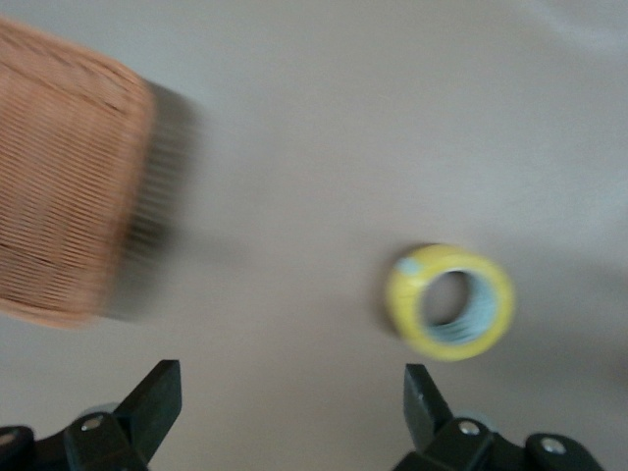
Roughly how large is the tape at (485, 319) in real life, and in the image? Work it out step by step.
True size ≈ 12.7 cm
Opposite edges: (389, 279), (507, 327)
Size in pixels = √((507 − 389)² + (327 − 279)²) = 127 px
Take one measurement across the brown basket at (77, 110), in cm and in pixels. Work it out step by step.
True size ≈ 23.9 cm
Opposite edges: (76, 46), (76, 324)
Size in pixels = 324 − 46 = 278 px
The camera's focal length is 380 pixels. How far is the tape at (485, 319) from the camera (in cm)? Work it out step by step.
Distance = focal length × true size ÷ size in pixels = 380 × 12.7 ÷ 127 = 38.0 cm
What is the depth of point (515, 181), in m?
0.398
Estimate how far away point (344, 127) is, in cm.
38.5
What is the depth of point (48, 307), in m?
0.354
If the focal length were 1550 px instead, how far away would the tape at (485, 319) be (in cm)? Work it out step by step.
Distance = focal length × true size ÷ size in pixels = 1550 × 12.7 ÷ 127 = 155.0 cm
